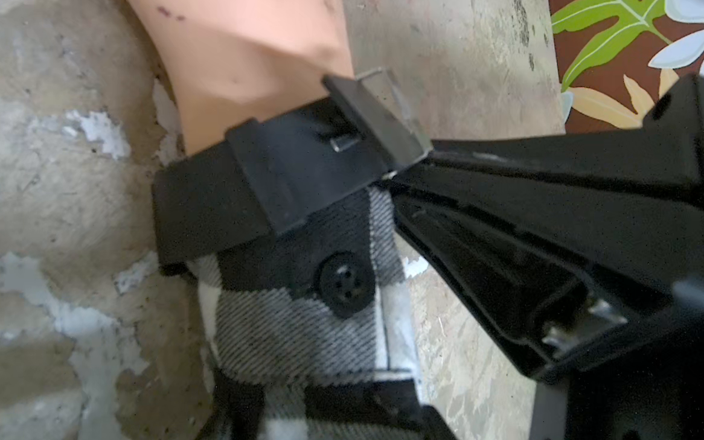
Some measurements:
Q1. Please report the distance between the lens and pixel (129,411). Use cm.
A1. 10.3 cm

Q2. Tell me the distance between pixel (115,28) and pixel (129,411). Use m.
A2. 0.095 m

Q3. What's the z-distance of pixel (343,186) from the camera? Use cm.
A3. 8.7 cm

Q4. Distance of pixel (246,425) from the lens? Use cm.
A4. 8.5 cm

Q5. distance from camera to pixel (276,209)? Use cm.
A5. 7.9 cm

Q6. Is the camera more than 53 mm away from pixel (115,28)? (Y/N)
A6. Y

